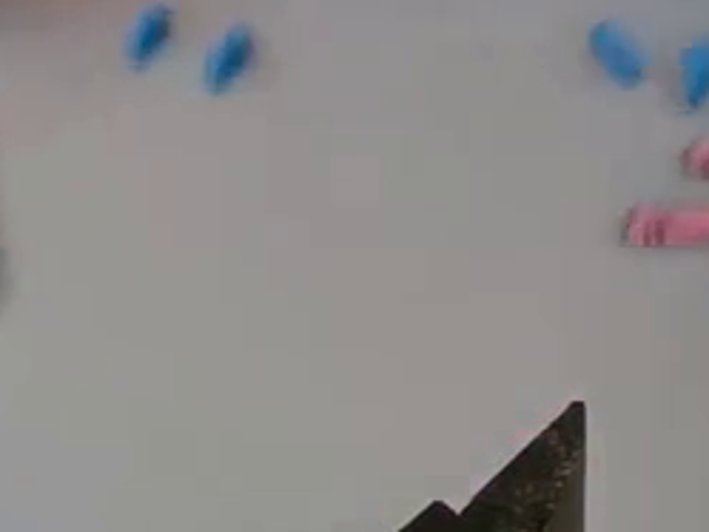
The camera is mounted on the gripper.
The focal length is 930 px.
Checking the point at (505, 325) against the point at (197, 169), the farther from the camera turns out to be the point at (197, 169).
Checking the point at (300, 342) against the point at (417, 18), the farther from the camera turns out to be the point at (417, 18).
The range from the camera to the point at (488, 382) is 26.6 cm.
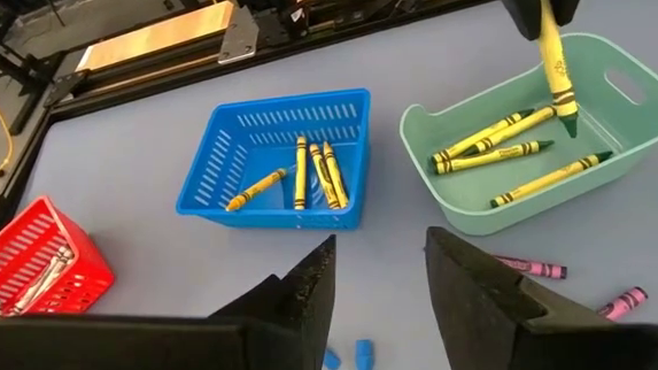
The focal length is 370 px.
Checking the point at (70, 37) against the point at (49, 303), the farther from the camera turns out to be the point at (70, 37).
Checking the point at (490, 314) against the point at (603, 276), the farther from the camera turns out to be the point at (603, 276).
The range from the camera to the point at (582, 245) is 24.0 cm.
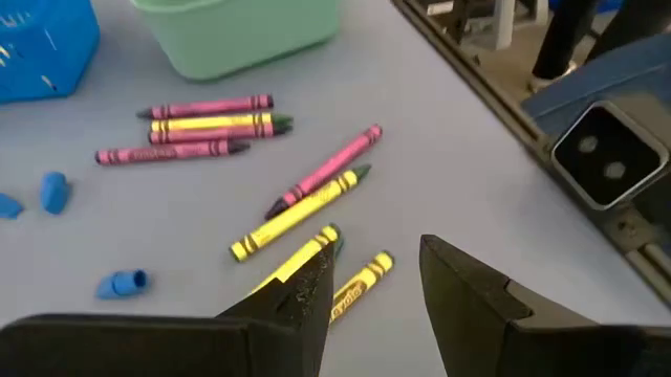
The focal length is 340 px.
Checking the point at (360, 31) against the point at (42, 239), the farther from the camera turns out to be the point at (360, 31).
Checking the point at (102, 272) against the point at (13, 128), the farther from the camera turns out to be the point at (13, 128).
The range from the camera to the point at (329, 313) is 9.0 cm.
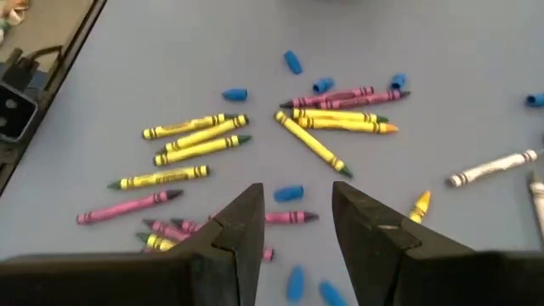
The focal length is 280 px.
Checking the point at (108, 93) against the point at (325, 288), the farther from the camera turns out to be the point at (108, 93).
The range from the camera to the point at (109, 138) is 26.6 cm.
